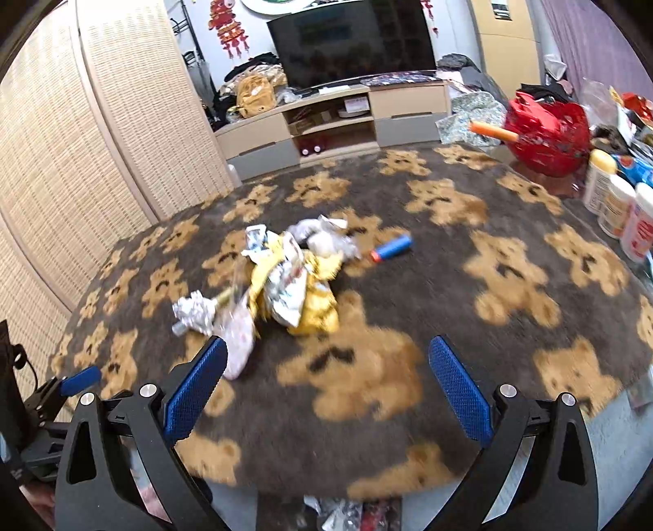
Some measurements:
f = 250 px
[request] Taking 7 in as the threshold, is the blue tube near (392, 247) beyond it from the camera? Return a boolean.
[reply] true
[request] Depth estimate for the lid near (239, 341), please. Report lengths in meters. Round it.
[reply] ~0.20 m
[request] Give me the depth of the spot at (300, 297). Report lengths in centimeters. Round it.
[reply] ~21 cm
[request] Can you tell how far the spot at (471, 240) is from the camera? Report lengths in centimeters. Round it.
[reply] ~25 cm
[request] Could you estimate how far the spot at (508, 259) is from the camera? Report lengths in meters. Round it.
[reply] ~0.21 m
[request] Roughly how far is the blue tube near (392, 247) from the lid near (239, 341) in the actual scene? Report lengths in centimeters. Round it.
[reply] ~18 cm
